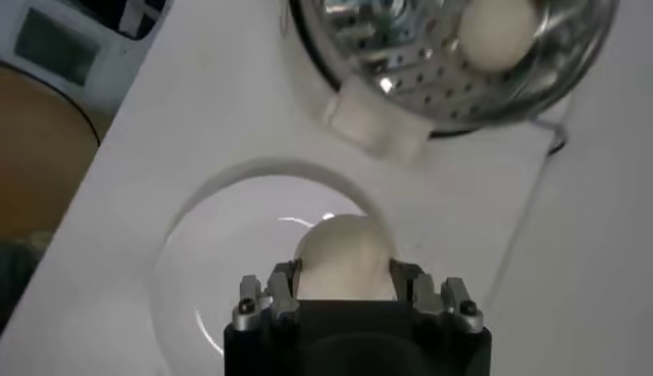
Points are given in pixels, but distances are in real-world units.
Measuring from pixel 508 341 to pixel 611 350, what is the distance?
21.7 cm

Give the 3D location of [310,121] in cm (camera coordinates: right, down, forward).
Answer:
(-2.7, -9.4, 46.1)

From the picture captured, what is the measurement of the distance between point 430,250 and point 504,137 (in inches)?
8.53

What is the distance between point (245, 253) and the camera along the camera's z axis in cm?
44.5

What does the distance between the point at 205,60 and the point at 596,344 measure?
0.79 m

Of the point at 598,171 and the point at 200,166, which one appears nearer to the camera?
the point at 200,166

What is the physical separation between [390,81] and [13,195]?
45.86 inches

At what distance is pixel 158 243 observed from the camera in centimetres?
42.5

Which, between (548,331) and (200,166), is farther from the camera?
(548,331)

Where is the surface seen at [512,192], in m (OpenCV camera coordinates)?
(0.295, 0.005, 0.537)

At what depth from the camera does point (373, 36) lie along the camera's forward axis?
327 millimetres

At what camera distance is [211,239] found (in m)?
0.43

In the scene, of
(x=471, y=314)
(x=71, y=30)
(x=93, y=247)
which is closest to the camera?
(x=471, y=314)

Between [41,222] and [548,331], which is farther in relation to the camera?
[41,222]

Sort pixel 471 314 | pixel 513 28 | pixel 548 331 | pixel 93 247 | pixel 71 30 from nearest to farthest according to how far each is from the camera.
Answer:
pixel 471 314, pixel 513 28, pixel 93 247, pixel 548 331, pixel 71 30

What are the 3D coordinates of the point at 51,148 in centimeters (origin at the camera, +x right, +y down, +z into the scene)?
(-82.3, -12.0, 97.7)

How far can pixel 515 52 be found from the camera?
13.03 inches

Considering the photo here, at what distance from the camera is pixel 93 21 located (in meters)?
0.81

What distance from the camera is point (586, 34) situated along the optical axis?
297 millimetres

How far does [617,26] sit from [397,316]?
0.70 metres

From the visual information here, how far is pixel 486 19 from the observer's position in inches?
12.92

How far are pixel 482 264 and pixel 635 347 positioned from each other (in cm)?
36.2

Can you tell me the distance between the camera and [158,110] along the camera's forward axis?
0.42 metres
